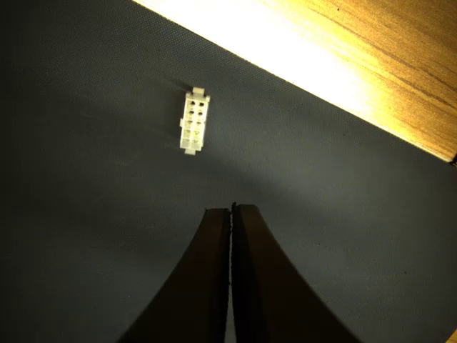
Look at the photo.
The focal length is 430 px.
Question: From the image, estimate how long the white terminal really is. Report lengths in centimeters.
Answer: 3.1 centimetres.

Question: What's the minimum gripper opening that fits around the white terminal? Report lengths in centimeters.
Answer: 1.1 centimetres.

